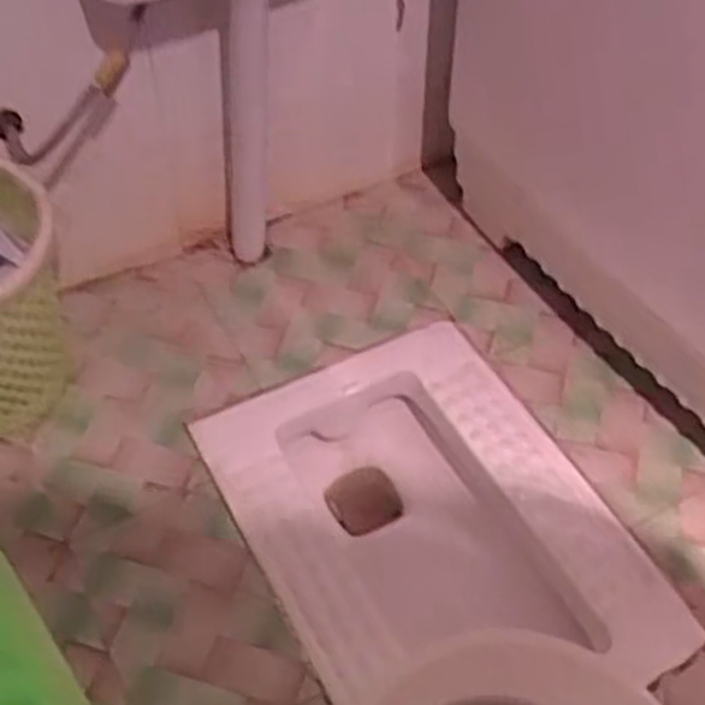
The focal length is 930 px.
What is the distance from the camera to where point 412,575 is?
3.995 feet

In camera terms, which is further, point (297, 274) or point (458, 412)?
point (297, 274)

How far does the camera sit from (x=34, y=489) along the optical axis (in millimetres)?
1124

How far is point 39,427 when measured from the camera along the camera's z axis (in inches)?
46.36

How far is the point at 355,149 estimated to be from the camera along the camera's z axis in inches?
55.57

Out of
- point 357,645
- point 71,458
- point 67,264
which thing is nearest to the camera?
point 357,645

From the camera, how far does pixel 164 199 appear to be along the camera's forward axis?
4.422 ft

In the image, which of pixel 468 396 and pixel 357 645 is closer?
pixel 357 645

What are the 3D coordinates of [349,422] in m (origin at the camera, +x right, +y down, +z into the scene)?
(-0.004, 0.097, 1.282)

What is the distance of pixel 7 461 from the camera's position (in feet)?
3.77

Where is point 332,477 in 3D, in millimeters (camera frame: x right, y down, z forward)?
(-29, 180, 1347)

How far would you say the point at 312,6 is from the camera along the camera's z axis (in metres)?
1.17

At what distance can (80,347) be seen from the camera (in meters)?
1.25

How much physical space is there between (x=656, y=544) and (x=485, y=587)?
219 millimetres

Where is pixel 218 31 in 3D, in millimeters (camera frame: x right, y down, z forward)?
(-165, -395, 1132)

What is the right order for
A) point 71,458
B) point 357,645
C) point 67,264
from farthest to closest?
point 67,264 → point 71,458 → point 357,645

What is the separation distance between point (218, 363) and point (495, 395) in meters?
0.38

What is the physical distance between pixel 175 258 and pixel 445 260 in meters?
0.41

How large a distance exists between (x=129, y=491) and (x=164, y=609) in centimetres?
17.1

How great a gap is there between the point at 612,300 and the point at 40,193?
2.288 ft

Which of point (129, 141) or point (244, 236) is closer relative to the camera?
point (129, 141)

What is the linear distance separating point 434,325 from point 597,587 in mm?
424

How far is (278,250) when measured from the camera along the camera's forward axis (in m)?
1.41
